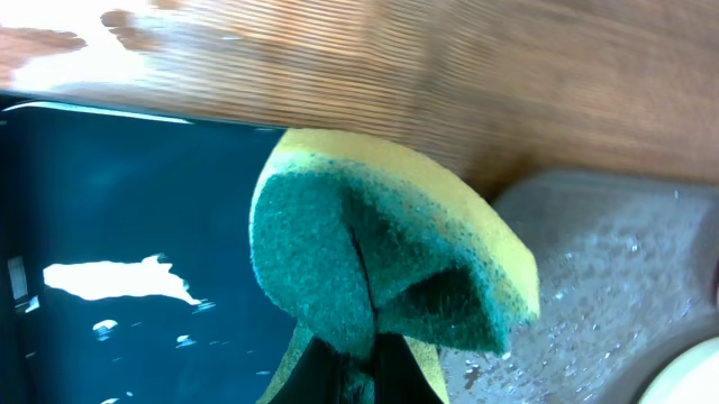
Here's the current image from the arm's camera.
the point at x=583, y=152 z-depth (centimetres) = 23.0
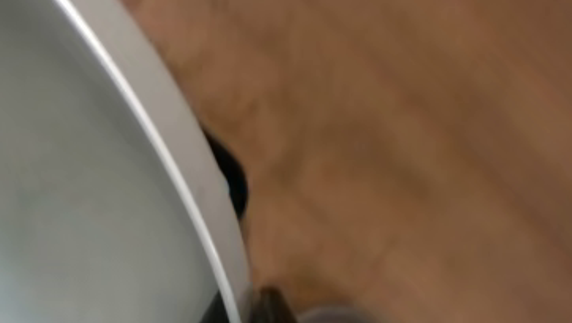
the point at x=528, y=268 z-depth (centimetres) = 35.8
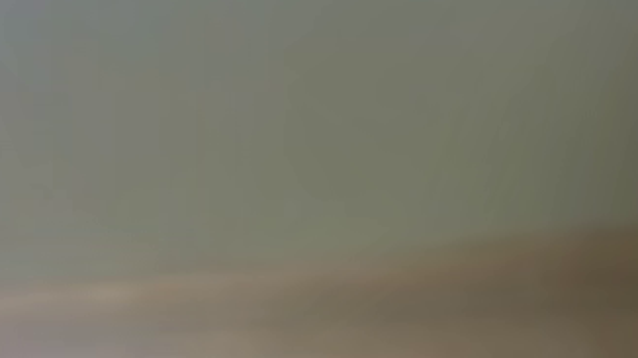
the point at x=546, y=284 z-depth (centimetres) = 58.2
